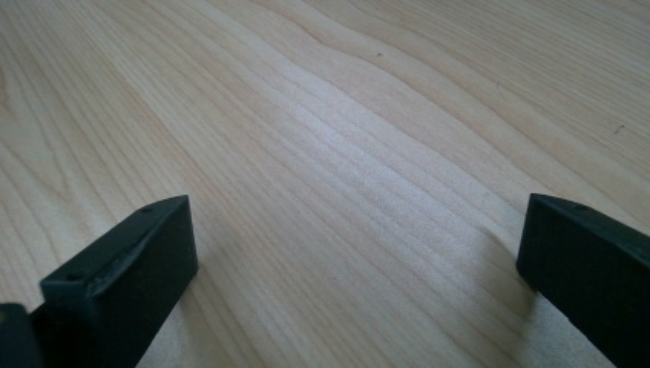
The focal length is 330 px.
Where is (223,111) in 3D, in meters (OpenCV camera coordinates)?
(-0.036, -0.026, 0.118)

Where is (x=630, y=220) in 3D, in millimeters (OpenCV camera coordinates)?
(90, 11, 97)

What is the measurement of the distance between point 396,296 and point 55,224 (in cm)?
10.2

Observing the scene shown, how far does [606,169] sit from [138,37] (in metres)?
0.177

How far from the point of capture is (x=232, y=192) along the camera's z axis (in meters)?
0.104

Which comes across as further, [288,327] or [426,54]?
[426,54]

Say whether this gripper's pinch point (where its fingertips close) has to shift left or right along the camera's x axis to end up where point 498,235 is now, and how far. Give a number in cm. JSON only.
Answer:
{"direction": "right", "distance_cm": 4.1}

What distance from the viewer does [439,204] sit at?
0.100 meters

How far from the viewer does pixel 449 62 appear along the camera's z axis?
0.410ft

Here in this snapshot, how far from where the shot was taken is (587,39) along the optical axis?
5.11 inches

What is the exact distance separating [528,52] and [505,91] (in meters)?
0.024

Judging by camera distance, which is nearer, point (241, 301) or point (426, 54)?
point (241, 301)

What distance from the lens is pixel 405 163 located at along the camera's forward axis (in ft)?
0.348

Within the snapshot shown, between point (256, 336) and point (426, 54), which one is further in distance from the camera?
point (426, 54)

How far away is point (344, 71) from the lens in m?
0.124

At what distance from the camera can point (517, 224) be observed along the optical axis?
0.317ft

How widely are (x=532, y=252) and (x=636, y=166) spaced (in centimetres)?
6.1

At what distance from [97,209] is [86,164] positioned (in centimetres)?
1.8

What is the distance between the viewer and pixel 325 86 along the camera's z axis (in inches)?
4.77

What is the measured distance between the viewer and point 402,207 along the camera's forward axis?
10.0 cm

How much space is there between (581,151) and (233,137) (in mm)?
114

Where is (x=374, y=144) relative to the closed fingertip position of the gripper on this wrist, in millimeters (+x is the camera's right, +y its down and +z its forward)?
(8, -19, -3)

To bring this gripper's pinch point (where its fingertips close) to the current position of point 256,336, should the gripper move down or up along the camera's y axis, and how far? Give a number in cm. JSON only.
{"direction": "down", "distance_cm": 3.3}

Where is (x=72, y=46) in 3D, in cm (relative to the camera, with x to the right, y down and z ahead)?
(-10.2, -5.5, 13.4)

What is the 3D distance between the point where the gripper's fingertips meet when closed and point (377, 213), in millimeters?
15
